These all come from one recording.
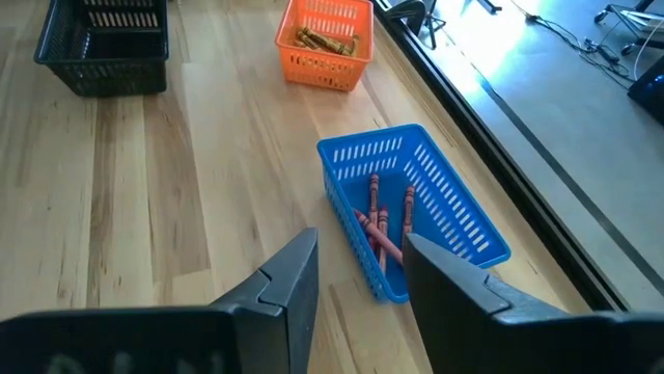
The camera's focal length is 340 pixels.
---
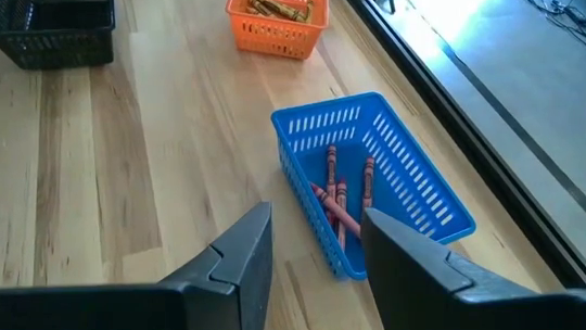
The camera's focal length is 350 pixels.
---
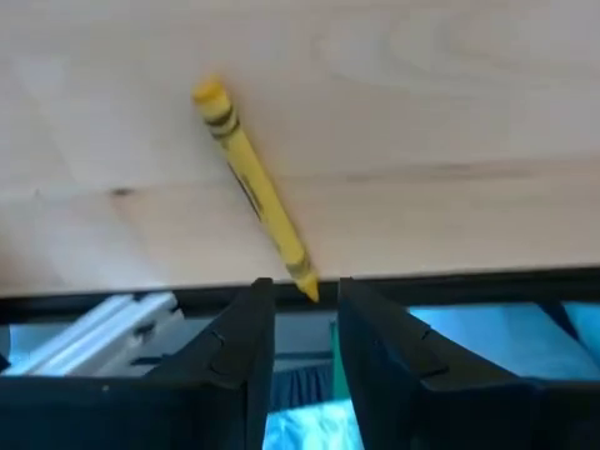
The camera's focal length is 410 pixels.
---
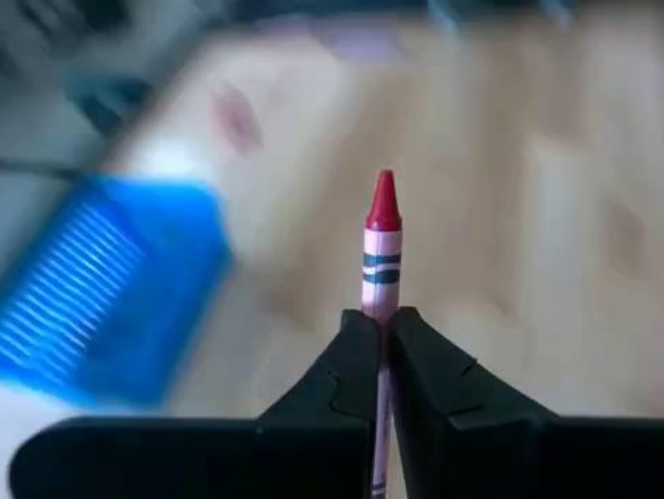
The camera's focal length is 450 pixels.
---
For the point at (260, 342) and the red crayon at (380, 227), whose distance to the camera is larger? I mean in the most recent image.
The point at (260, 342).

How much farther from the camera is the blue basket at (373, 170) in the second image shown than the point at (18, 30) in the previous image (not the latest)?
0.252 meters.

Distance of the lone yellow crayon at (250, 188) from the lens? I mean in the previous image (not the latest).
About 0.122 meters.

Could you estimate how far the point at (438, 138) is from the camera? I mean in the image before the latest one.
About 0.115 meters.

